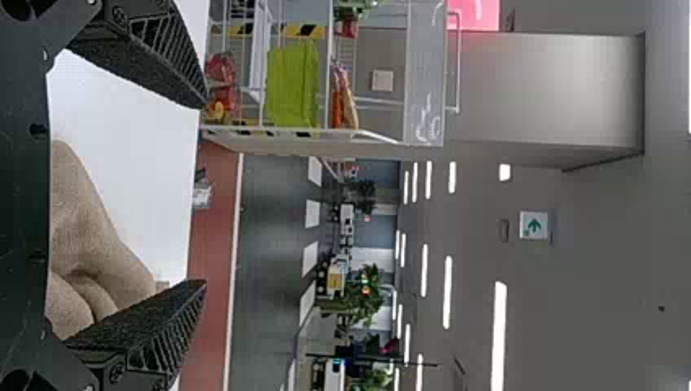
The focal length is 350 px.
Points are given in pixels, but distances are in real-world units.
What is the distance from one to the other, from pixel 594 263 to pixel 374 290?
7.361 m

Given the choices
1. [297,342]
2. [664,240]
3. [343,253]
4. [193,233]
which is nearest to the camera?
[664,240]

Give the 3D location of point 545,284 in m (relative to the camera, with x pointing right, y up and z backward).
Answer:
(1.738, -0.788, -3.055)

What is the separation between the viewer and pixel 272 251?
175.00 inches

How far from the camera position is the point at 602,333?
7.521ft

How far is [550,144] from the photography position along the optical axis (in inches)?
81.42

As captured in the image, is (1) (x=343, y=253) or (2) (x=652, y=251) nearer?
(2) (x=652, y=251)

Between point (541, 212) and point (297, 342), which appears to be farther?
point (297, 342)

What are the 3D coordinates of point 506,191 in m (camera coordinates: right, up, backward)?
(1.840, 0.029, -4.039)

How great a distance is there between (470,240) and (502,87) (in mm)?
3575

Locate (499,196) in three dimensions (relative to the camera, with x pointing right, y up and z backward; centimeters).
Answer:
(184.2, -2.8, -421.6)

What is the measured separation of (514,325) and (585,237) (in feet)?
4.964

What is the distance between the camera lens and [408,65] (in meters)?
1.683

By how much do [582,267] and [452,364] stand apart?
3.984 metres

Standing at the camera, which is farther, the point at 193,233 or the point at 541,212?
the point at 541,212

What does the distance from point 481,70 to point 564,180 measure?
135.4 cm

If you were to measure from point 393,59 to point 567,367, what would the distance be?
2.600 meters

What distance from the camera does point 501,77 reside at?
2.104m

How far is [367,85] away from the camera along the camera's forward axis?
2.157 metres

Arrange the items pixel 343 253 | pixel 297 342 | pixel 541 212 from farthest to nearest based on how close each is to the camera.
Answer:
1. pixel 343 253
2. pixel 297 342
3. pixel 541 212

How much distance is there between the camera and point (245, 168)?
10.902ft

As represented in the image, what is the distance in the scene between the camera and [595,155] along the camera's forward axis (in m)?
2.219

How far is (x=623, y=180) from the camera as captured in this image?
217.8 centimetres
